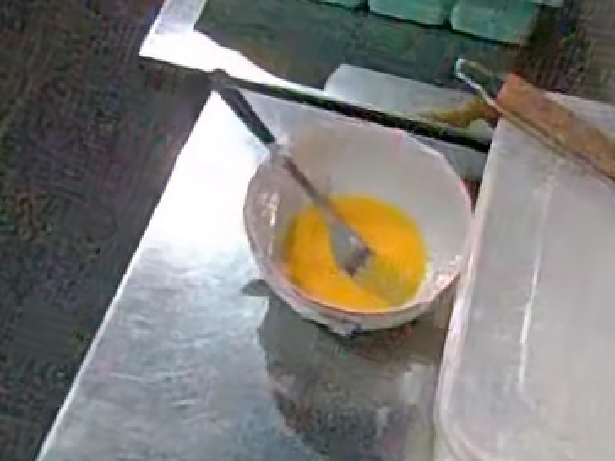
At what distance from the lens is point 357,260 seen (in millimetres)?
646

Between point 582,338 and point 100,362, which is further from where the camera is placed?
point 100,362

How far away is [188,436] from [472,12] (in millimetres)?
410

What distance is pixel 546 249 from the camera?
58.9 centimetres

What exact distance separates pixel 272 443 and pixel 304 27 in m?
0.40

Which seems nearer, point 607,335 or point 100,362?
point 607,335

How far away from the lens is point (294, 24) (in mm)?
868

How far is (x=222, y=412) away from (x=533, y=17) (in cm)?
39.6

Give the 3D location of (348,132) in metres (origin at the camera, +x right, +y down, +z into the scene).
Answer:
(0.029, -0.069, 0.678)

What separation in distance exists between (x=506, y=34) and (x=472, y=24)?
0.03 m

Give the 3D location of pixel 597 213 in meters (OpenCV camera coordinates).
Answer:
(0.182, -0.011, 0.600)

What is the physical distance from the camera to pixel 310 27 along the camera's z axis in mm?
865

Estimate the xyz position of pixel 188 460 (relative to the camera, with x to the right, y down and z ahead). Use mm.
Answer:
(-74, 143, 609)

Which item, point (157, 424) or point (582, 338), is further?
point (157, 424)

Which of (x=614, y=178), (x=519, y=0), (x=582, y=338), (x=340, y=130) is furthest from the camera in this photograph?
(x=519, y=0)

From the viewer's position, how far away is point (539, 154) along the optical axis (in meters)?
0.62

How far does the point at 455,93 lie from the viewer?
750 millimetres

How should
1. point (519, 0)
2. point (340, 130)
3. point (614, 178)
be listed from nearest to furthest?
1. point (614, 178)
2. point (340, 130)
3. point (519, 0)

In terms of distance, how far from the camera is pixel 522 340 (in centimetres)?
55.1

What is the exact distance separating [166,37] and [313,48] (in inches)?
5.65

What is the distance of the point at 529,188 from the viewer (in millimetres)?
603

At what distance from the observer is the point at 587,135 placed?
625mm

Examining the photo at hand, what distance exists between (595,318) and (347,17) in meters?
0.39
